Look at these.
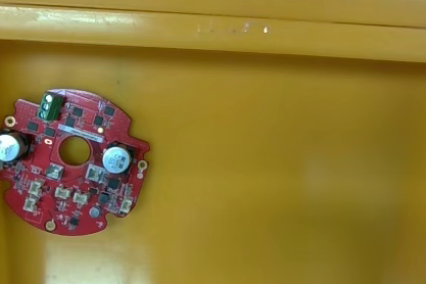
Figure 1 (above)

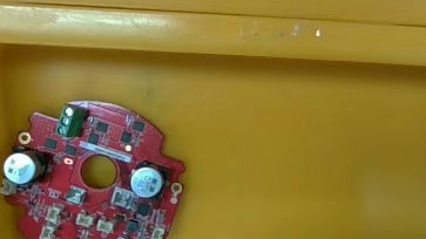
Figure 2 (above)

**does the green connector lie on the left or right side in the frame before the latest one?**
left

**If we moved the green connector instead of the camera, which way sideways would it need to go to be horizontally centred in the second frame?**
right

